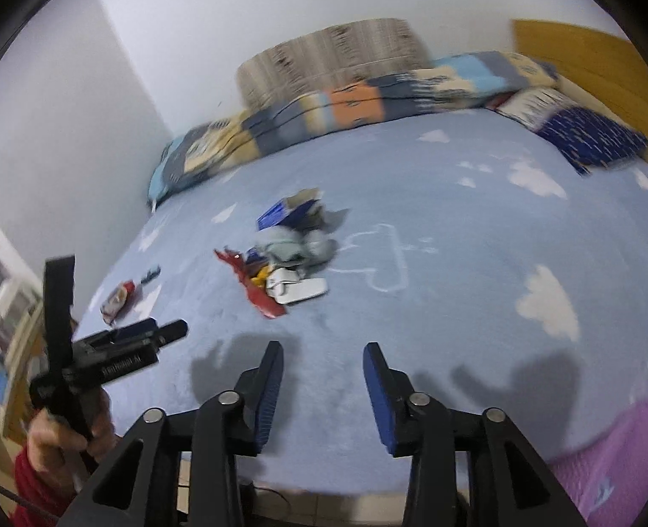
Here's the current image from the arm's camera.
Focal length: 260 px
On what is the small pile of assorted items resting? On the bed cover.
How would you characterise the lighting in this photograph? The scene is evenly lit, with soft shadows falling across the bed.
How far does the camera sit from the spot at [251, 201]? 628 mm.
What's the camera depth reading for the fleecy cloud-print bed cover located at [453, 263]? 298 mm.
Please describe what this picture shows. A bed with a light blue, cloud-patterned cover holds a small pile of assorted items and several pillows, while black gripper jaws and a hand holding a black device appear in the foreground.
